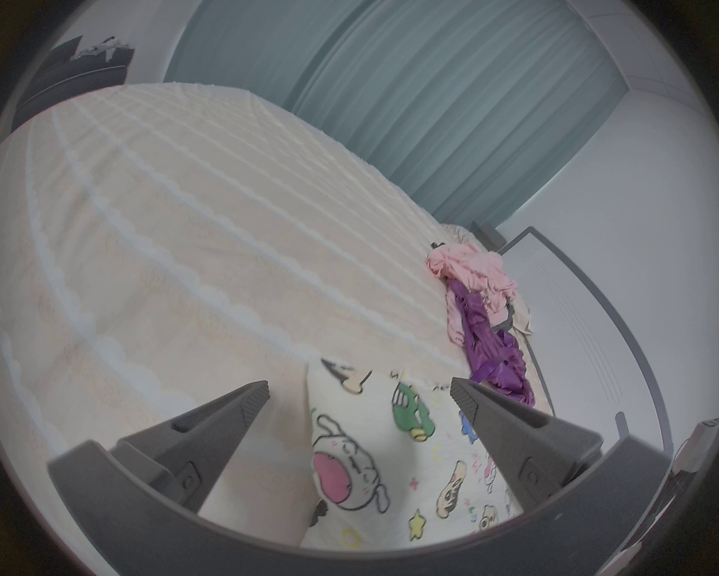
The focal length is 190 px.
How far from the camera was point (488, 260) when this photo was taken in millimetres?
525

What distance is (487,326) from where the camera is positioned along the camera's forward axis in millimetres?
357

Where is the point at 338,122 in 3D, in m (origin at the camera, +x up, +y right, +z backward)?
(1.086, -0.126, -1.035)

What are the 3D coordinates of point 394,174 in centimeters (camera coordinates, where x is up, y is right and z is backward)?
(77.8, 24.9, -121.2)

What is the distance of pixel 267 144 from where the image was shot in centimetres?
36.0

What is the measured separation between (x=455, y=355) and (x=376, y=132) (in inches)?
53.23

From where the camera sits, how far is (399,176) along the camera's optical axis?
1214 mm

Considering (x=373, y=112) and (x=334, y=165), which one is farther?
(x=373, y=112)

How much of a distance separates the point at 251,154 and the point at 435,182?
1264 mm

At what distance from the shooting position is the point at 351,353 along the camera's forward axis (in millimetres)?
179

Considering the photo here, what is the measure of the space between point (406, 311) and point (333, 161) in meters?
0.549

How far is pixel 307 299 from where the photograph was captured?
0.185 metres

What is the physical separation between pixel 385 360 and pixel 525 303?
39.84 inches

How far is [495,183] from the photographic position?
1.159m

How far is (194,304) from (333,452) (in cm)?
13.5

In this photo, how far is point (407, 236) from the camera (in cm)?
50.7

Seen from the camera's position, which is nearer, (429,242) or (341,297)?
(341,297)

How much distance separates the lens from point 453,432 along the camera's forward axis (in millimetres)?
144

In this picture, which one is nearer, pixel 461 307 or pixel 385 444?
pixel 385 444

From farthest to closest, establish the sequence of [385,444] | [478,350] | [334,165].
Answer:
1. [334,165]
2. [478,350]
3. [385,444]

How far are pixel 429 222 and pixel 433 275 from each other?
0.481m

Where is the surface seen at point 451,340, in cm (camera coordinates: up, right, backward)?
(-9.2, 16.3, -31.5)

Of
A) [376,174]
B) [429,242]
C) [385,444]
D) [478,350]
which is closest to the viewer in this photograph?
[385,444]
